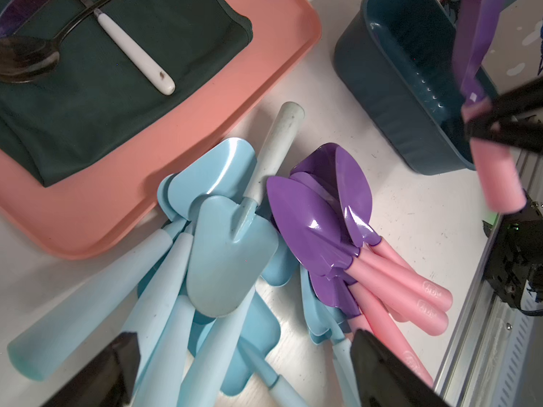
The surface at 325,141 — depth? Round it.
~12in
What distance is there between the surface at 12,90 and the blue shovels located at 225,262? Round it.
~8in
I need to know which of the surface at 480,325 and the blue shovels located at 225,262 is farther from the camera.
The surface at 480,325
What is the depth value of the surface at 499,140? Round it.
~8in
Quick one: depth of the surface at 83,139? Round it.
~7in
Based on this photo, what's the distance between the surface at 282,256 and the surface at 325,141? Round it.
~6in
Is it the surface at 212,402 or the surface at 282,256 that's closer to the camera?
The surface at 212,402
Camera-to-surface at 12,90 range? Round it.
~6in
